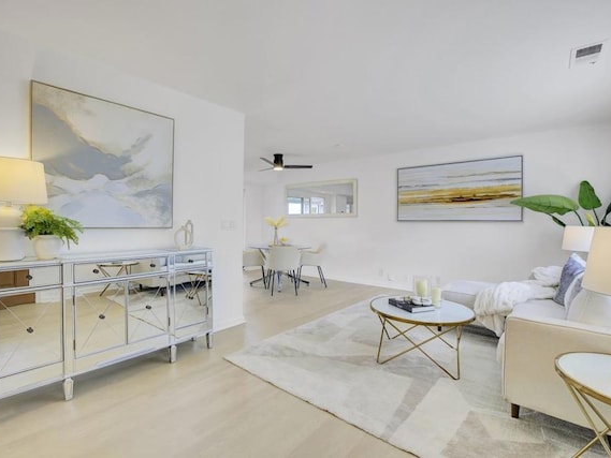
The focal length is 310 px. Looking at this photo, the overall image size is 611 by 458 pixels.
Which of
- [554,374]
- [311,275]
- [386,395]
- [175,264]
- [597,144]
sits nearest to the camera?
[554,374]

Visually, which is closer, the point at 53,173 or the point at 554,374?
the point at 554,374

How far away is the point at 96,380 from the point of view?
231 cm

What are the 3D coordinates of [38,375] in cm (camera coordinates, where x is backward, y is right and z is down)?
(-194, -171, 94)

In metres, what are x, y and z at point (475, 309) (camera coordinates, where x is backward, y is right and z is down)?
(-3.05, 1.62, 0.77)

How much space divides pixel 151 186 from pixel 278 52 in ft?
5.31

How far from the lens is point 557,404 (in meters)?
1.77

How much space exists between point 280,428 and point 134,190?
7.34 feet

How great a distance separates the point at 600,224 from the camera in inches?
154

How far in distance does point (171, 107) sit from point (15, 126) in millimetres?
1235

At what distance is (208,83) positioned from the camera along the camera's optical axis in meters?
2.84

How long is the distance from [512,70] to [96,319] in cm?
377

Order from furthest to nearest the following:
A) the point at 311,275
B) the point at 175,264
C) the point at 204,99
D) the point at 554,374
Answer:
the point at 311,275 > the point at 204,99 > the point at 175,264 > the point at 554,374

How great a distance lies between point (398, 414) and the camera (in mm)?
1962

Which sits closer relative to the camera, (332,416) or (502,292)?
(332,416)

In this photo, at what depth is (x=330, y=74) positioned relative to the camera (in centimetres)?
268

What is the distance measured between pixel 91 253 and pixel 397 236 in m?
4.75

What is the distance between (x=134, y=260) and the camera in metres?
2.40

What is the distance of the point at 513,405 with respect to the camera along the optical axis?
196cm

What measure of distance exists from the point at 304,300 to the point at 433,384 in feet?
8.53

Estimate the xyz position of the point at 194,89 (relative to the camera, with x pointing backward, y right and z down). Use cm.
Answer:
(-298, -107, -135)

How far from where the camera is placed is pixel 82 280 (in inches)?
83.6

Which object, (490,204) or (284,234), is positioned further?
(284,234)
